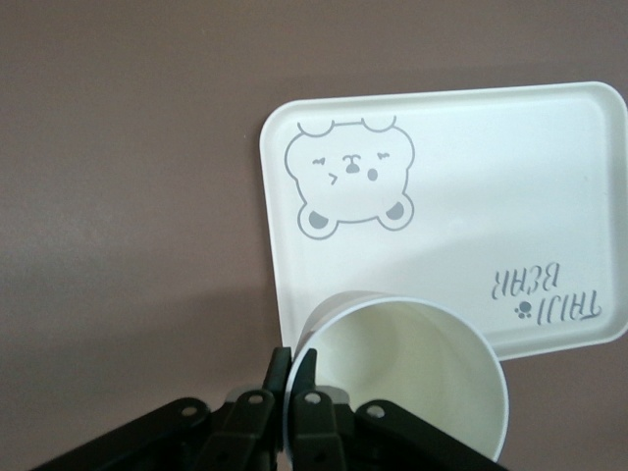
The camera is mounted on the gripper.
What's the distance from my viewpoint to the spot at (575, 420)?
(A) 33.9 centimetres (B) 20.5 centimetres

A

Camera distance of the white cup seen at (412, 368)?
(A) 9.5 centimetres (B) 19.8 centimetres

B

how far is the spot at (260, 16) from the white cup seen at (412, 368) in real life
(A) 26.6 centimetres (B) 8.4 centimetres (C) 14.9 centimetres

A

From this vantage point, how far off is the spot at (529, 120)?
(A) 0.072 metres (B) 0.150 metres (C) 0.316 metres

C

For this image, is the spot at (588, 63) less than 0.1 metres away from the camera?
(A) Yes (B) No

B

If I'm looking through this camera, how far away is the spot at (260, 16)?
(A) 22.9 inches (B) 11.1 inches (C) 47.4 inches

B

